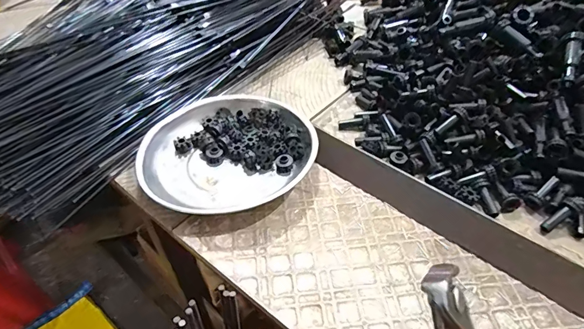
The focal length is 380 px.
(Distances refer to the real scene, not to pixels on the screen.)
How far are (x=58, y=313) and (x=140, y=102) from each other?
93.0 cm

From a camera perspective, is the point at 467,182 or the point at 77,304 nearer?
the point at 467,182

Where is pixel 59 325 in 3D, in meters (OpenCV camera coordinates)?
(-0.658, 0.455, 1.085)

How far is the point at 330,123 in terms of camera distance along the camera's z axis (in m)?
0.49

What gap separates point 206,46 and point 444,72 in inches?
12.45

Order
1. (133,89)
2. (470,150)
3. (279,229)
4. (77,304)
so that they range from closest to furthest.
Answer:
(279,229), (470,150), (133,89), (77,304)

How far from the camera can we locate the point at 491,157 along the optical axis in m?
0.41

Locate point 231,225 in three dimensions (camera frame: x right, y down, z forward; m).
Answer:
(-0.059, 0.059, 0.372)

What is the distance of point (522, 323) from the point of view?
0.993 ft

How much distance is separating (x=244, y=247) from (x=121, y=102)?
9.60 inches

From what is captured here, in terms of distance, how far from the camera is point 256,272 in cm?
33.6

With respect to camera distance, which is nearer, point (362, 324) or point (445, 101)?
point (362, 324)

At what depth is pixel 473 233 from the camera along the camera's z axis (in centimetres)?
35.0

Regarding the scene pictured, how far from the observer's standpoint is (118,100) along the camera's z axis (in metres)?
0.46

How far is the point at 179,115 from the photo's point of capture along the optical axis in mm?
465

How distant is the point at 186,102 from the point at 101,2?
11.65 inches

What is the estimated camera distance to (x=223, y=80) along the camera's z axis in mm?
520

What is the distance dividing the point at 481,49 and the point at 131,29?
454mm

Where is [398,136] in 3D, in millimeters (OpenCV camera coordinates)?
(123, -32, 440)

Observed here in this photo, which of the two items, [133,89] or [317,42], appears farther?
[317,42]

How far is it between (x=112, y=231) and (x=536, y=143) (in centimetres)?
109.4

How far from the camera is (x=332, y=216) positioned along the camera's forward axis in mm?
380

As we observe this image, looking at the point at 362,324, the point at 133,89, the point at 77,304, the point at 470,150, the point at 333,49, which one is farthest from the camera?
the point at 77,304
